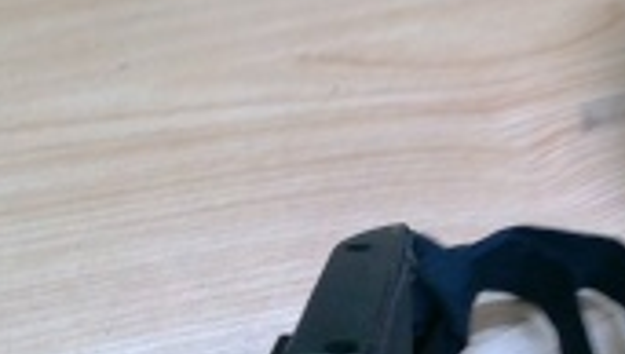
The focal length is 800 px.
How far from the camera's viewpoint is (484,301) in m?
0.178

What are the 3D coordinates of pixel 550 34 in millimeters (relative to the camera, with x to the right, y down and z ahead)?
(70, -42, 230)

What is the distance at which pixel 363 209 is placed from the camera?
0.646 ft

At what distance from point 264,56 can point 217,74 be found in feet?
0.047

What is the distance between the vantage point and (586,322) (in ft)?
0.539

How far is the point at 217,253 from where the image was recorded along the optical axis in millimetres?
193

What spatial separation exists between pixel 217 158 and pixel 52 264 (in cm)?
4.6

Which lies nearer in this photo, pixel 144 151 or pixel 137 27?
pixel 144 151

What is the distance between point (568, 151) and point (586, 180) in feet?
0.035

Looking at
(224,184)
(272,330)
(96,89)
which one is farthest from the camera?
(96,89)

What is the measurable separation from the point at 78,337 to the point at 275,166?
62 millimetres

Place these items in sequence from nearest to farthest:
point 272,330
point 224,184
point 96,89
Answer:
point 272,330 → point 224,184 → point 96,89

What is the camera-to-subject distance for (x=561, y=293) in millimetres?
168

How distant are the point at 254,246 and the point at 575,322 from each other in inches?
3.04

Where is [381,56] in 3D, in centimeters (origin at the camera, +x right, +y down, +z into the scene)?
(2.0, -3.4, 22.9)

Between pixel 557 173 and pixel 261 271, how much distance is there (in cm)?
7.9

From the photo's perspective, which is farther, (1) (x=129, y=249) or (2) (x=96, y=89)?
(2) (x=96, y=89)

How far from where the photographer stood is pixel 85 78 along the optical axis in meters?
0.232

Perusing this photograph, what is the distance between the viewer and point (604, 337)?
16.8 cm

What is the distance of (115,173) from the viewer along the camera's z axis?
21.0 centimetres

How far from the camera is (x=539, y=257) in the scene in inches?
6.56

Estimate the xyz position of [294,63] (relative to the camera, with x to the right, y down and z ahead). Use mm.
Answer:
(-4, -31, 230)

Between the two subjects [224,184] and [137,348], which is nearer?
[137,348]
